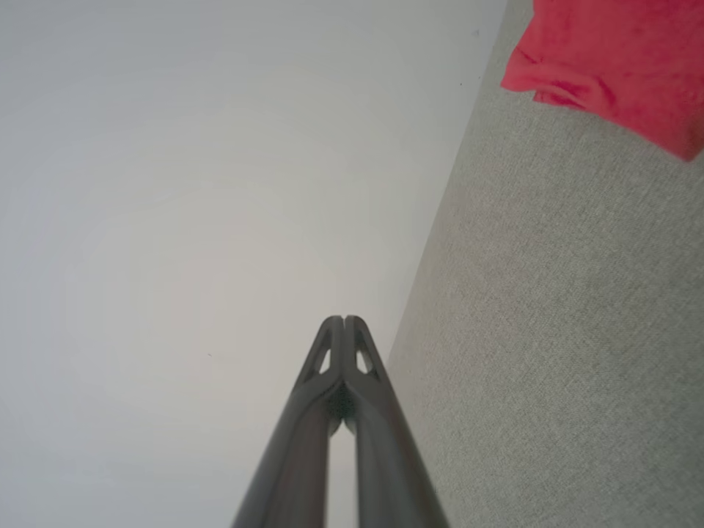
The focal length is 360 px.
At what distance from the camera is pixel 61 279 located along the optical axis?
0.555 meters

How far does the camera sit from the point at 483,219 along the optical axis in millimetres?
275

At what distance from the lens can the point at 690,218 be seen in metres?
0.130

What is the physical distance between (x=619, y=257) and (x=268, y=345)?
0.595 metres

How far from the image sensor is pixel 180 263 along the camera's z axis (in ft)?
1.883

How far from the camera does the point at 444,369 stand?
12.12 inches

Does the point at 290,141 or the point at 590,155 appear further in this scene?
the point at 290,141

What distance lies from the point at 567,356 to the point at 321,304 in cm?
48.4

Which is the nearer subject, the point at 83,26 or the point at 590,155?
the point at 590,155

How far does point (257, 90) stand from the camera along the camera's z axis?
490 mm

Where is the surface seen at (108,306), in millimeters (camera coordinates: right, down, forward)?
(-409, 71, 586)

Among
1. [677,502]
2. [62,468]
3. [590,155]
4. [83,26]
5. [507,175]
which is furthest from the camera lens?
[62,468]

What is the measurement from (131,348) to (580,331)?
687mm

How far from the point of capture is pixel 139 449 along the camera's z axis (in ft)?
2.401

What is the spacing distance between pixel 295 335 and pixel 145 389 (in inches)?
12.10

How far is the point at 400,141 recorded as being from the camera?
544mm

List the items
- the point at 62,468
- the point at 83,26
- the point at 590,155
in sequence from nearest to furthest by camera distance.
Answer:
the point at 590,155, the point at 83,26, the point at 62,468

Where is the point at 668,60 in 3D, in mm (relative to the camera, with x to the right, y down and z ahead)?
(88, -56, 98)

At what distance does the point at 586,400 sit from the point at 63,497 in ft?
3.518

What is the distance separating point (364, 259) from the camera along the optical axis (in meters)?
0.604

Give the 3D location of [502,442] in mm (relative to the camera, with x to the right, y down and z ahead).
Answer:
(91, 108, 221)

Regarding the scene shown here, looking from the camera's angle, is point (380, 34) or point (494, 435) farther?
point (380, 34)

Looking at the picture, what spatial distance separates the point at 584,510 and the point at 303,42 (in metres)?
0.541
